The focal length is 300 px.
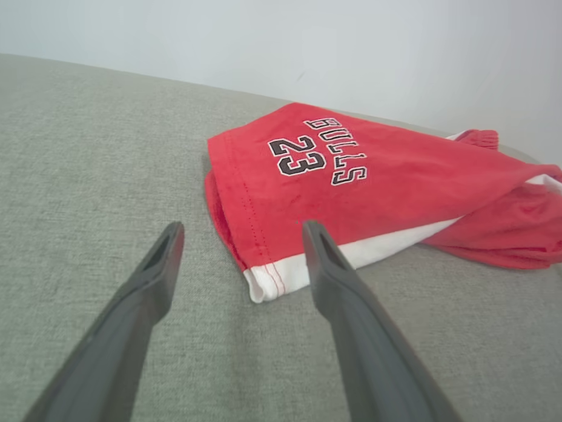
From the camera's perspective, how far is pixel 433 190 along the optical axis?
0.22 m

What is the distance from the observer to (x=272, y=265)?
0.17m

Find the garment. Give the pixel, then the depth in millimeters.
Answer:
(372, 185), 212 millimeters

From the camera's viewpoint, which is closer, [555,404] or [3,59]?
[555,404]

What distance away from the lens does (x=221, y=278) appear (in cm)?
16.4

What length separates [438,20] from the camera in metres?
0.60

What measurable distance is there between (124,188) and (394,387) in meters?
0.19

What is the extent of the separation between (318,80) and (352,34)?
0.10 metres

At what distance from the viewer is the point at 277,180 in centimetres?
19.6

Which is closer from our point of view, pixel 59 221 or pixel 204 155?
pixel 59 221

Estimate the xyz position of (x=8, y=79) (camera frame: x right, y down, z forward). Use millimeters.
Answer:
(-271, -133, 255)

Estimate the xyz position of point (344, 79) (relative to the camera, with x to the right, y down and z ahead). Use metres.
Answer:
(0.129, -0.269, 0.629)

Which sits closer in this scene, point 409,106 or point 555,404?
point 555,404

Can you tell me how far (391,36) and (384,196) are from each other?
52.6cm

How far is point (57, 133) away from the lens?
0.678 feet

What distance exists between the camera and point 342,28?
1.865 ft

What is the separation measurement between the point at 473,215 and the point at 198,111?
10.20 inches

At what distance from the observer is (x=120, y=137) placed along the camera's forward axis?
0.23 meters
